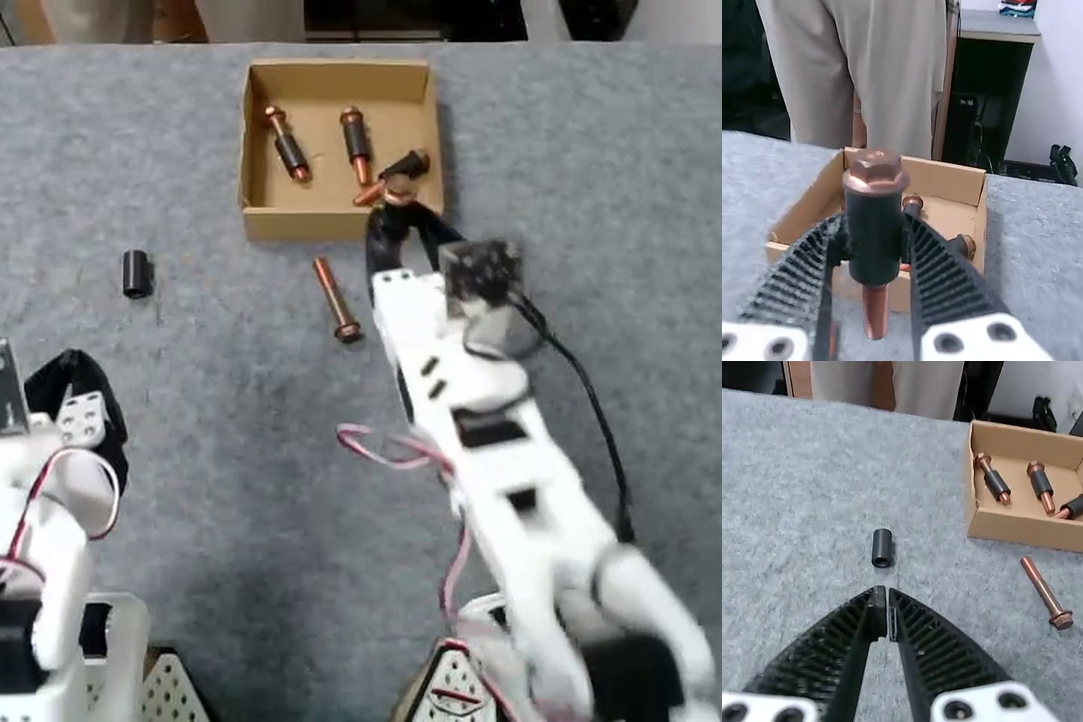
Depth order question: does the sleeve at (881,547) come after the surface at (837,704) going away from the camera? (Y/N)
Y
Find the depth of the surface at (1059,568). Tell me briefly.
Estimated at 33.0 centimetres.
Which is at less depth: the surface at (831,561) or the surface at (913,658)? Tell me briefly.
The surface at (913,658), by the look of it.
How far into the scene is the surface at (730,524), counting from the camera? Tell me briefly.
Depth: 35.2 centimetres.
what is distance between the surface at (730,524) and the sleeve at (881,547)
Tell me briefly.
About 16.4 centimetres.
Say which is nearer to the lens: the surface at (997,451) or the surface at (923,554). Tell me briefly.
Looks like the surface at (923,554).
